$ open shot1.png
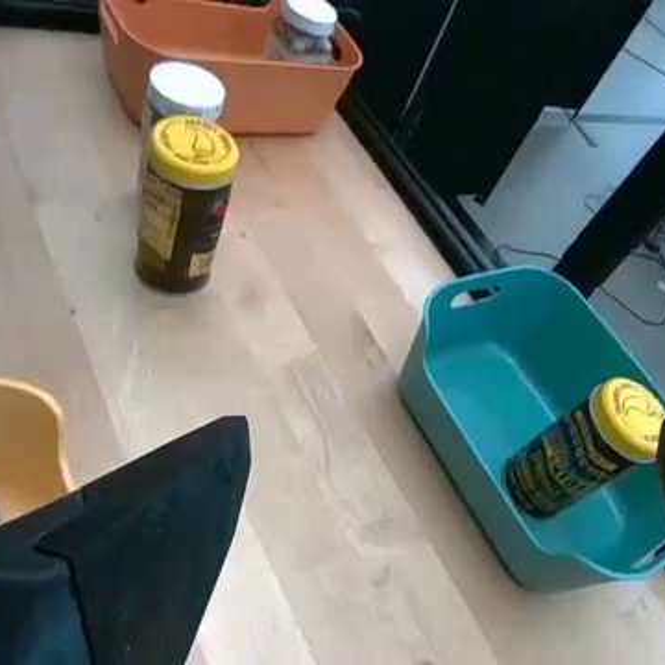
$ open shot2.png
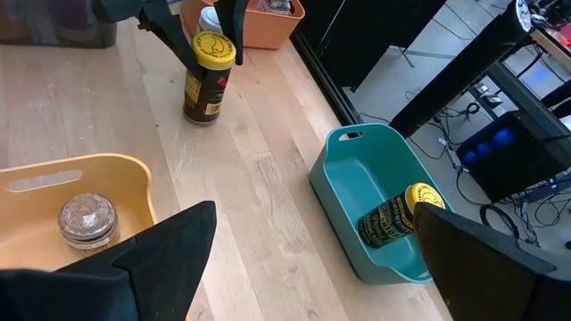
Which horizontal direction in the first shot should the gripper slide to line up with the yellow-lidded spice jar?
left

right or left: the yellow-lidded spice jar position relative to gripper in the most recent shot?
right

